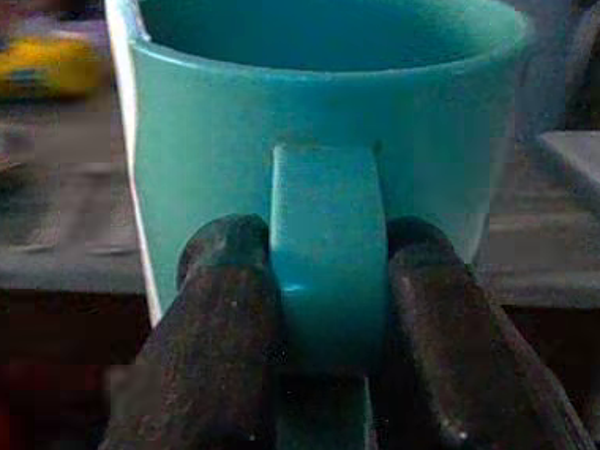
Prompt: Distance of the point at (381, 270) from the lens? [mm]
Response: Around 78 millimetres.

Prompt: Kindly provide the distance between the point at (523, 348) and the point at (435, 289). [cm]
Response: Around 1.1 centimetres.

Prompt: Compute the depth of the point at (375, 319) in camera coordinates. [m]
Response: Around 0.078 metres.

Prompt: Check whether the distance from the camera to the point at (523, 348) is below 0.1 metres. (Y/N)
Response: Y.

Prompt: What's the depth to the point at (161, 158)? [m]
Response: Around 0.113 metres.

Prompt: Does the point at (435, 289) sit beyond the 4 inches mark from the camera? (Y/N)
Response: N.

